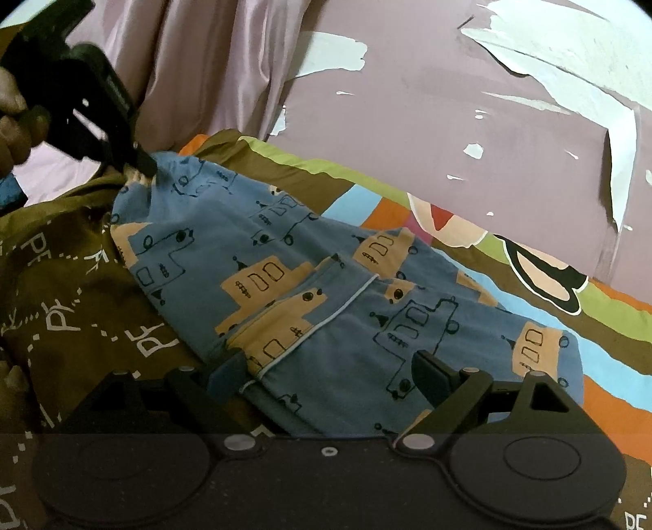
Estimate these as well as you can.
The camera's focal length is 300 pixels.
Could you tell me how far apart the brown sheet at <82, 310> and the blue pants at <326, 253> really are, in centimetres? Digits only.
19.1
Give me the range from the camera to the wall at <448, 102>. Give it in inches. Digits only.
14.3
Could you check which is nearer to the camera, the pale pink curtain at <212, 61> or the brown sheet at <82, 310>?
brown sheet
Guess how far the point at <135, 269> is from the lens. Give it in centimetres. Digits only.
18.9
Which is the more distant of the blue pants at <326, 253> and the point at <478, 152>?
point at <478, 152>
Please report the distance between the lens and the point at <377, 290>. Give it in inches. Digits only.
8.5
